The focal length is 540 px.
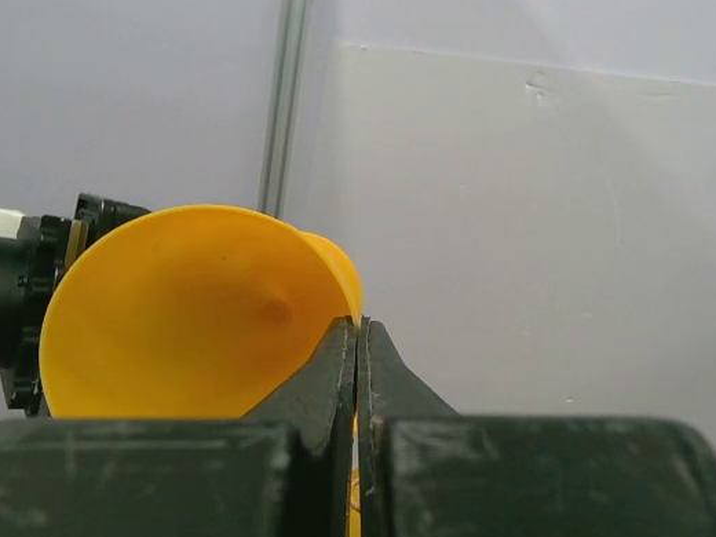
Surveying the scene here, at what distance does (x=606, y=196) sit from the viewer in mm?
557

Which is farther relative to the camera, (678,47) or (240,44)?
(240,44)

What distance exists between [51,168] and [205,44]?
247 millimetres

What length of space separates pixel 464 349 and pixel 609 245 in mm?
214

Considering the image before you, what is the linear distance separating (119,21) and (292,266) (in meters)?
0.57

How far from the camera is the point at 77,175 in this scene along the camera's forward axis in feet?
2.02

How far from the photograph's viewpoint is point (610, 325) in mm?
568

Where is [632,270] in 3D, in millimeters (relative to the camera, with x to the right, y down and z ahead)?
(282, 2, 550)

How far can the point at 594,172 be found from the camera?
0.56 metres

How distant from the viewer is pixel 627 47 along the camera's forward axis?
1.743 feet

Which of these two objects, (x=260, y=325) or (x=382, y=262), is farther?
(x=382, y=262)

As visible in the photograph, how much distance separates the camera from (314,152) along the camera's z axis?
788 millimetres

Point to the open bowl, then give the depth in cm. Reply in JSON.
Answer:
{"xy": [186, 321], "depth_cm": 17.1}

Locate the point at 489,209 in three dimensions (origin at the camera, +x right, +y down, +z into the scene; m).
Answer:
(0.155, -0.069, 0.636)

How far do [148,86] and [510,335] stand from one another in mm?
525

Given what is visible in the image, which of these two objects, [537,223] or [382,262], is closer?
[537,223]

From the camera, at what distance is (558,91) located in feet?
1.89

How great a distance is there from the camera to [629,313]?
55.5cm
